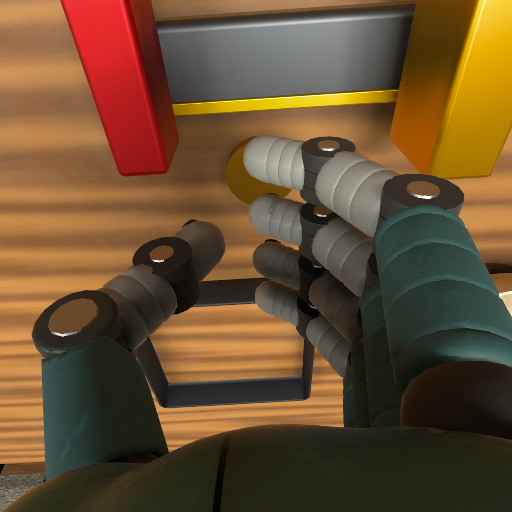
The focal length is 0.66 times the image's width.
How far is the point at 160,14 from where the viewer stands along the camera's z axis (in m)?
0.210

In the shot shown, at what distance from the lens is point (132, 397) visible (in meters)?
0.081

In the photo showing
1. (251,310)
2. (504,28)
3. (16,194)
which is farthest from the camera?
(251,310)

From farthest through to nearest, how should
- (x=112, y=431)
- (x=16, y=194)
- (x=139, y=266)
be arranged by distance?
(x=16, y=194), (x=139, y=266), (x=112, y=431)

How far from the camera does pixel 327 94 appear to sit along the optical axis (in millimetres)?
217

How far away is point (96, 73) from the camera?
165 millimetres

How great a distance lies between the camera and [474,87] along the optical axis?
149mm

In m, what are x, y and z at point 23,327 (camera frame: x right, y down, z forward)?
(-0.267, 0.082, 0.394)

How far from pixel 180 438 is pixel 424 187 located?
0.638 metres

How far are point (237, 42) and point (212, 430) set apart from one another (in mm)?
569

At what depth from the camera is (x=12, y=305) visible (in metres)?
0.370

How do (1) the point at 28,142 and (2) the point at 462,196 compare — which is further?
(1) the point at 28,142

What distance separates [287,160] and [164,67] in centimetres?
14.4

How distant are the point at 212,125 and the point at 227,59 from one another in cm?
5.4

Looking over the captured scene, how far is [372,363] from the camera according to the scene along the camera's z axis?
0.077 m

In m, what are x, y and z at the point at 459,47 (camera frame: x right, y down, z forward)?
(0.084, -0.086, 0.142)

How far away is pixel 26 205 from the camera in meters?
0.292

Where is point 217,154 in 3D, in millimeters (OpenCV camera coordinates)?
(-30, -79, 268)

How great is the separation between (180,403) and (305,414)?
8.33 inches

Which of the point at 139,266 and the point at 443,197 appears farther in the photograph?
the point at 139,266

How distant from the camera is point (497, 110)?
0.509ft

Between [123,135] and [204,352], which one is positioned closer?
[123,135]

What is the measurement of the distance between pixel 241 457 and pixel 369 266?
69 mm
